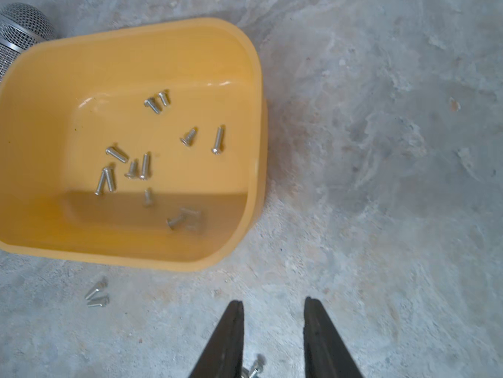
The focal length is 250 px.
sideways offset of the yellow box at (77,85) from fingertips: 0.206 m left
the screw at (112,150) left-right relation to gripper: left
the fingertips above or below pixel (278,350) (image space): above
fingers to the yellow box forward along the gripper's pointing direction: 0.204 m
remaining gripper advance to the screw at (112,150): 0.174 m
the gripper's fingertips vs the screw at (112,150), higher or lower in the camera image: lower
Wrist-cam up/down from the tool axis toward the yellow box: up
